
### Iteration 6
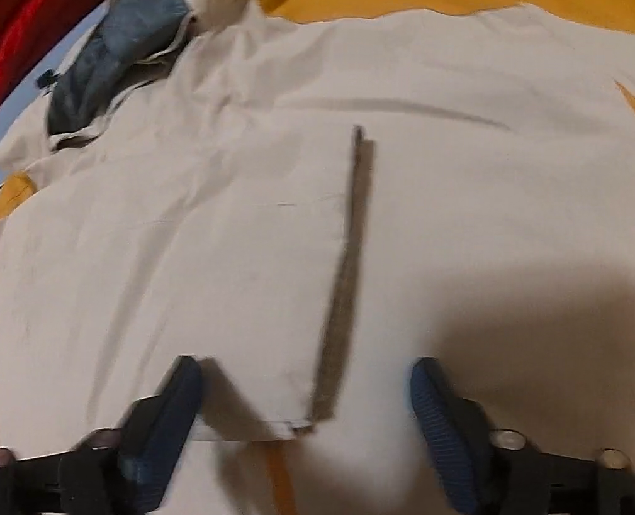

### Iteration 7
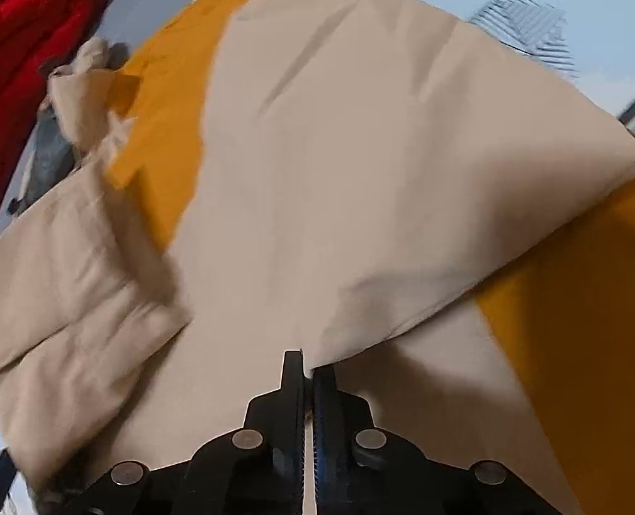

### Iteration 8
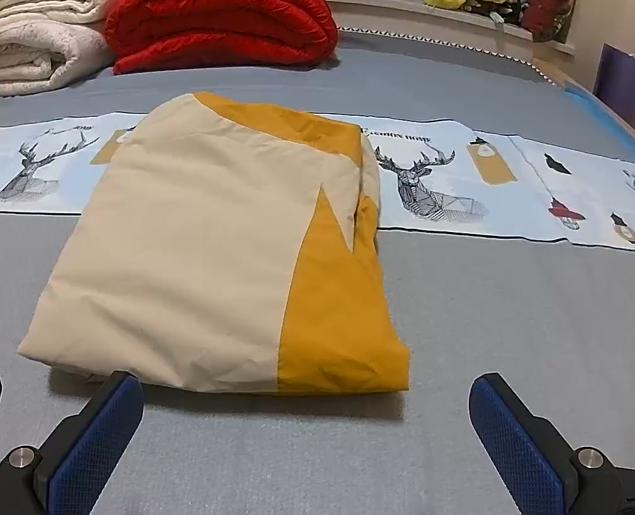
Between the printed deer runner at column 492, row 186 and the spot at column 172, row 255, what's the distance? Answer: About 456 millimeters.
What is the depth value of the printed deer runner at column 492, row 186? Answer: About 532 millimeters.
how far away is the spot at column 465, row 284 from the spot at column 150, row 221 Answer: About 316 millimeters.
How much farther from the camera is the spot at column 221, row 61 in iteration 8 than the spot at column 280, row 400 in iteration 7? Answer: 761 millimeters.
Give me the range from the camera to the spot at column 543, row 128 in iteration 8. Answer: About 747 millimeters.
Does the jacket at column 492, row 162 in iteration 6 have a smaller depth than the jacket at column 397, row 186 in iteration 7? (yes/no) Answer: No.
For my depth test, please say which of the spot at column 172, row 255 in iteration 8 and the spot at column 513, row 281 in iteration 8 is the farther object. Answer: The spot at column 513, row 281 in iteration 8.
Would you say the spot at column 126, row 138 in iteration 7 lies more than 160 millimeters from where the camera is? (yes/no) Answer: Yes.
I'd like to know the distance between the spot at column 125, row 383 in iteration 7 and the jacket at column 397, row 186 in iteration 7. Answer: About 152 millimeters.
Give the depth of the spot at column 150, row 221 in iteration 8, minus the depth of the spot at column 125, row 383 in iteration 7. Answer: 157 millimeters.
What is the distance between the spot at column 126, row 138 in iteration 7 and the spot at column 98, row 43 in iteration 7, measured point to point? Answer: About 162 millimeters.
